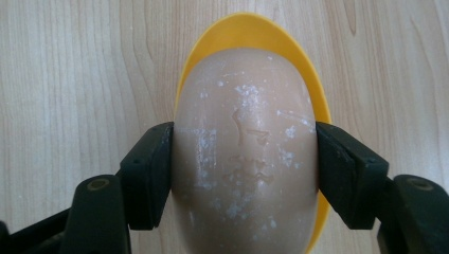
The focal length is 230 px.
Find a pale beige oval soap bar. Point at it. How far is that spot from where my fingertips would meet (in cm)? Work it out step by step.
Where the fingertips would meet: pixel (242, 140), depth ≈ 11.2 cm
Pale beige oval soap bar: pixel (245, 187), depth ≈ 6.7 cm
Ahead = object depth - fingertip depth = 6.7 - 11.2 = -4.5 cm
Right of the fingertips ≈ -0.3 cm
Down from the fingertips ≈ 1.1 cm
Straight-line distance = √(ahead² + right² + down²) = √((-4.5)² + (-0.3)² + 1.1²) = 4.6 cm
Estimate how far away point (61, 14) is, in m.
0.168
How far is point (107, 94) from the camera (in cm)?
16.4
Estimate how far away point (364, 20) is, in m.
0.175
